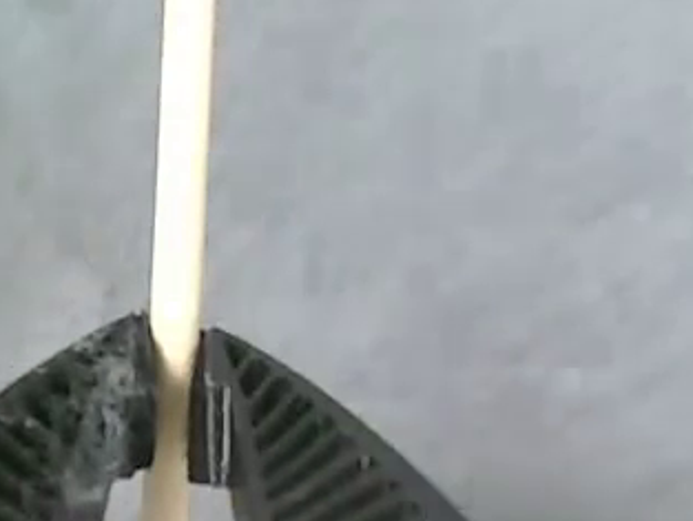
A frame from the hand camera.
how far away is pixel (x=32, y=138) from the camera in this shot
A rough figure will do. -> 11 inches.
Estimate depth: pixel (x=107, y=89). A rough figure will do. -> 12 inches.
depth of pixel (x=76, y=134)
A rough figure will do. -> 11 inches.
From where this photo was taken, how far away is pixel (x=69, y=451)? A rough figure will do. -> 4 inches.
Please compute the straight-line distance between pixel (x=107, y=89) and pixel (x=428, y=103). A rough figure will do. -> 4 inches.
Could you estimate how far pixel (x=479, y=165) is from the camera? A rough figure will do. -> 13 inches.
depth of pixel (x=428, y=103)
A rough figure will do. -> 13 inches.
